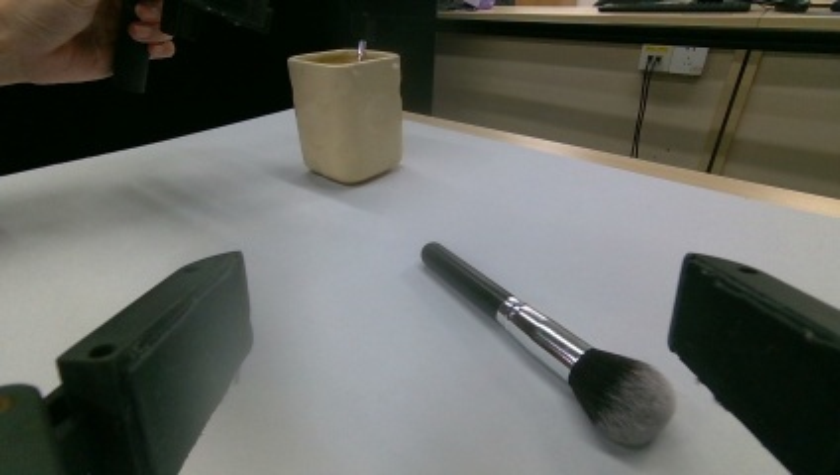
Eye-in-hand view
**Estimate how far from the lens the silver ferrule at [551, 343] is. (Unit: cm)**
Approx. 20.3 centimeters

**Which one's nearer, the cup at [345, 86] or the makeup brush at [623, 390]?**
The makeup brush

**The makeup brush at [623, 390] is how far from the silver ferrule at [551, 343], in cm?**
Approx. 4.0 centimeters

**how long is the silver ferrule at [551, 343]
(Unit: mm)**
Approx. 47 millimeters

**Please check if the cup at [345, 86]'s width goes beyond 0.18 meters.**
No

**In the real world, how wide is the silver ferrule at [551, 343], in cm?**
Approx. 1.7 centimeters

